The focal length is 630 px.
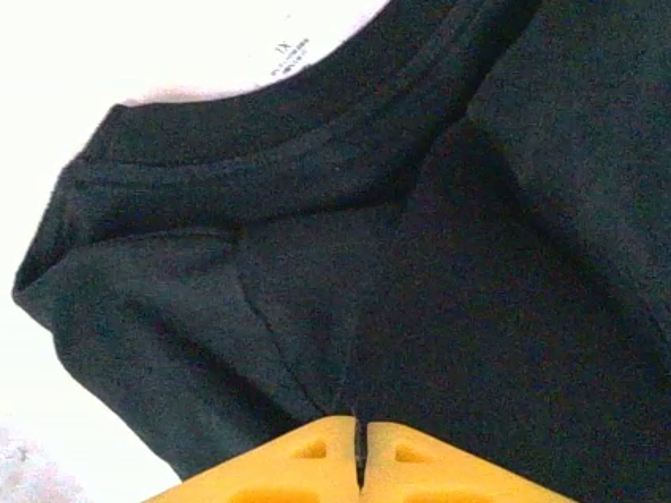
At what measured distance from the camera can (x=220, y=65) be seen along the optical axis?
0.682 feet

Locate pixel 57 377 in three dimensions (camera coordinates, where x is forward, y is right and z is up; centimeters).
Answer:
(22.0, -9.6, -4.4)

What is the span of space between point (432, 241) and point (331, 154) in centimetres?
4.4

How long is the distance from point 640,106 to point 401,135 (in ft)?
0.240

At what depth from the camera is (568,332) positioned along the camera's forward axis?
0.576ft

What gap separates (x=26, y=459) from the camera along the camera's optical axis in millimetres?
224

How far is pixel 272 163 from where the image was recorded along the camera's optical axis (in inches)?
7.66

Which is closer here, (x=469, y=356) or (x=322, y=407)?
(x=469, y=356)

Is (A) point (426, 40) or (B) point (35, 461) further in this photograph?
(B) point (35, 461)

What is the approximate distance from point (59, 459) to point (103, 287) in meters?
0.073

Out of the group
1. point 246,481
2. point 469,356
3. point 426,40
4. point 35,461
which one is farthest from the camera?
point 35,461

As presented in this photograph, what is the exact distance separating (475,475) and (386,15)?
16.4 centimetres

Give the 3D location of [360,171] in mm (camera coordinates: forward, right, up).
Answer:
(198, 8, 26)

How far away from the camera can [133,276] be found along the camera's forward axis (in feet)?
0.638

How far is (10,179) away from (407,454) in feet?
0.602

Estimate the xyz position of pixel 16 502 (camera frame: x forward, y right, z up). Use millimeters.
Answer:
(226, -113, -89)

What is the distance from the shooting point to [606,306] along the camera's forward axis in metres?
0.185

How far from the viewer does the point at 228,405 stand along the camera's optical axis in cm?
20.3

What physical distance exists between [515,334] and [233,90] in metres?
0.120

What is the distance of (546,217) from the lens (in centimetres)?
18.4

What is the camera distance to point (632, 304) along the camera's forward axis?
185 mm

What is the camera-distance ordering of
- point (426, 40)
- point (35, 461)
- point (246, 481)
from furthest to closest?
point (35, 461) → point (426, 40) → point (246, 481)

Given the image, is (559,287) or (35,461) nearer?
(559,287)
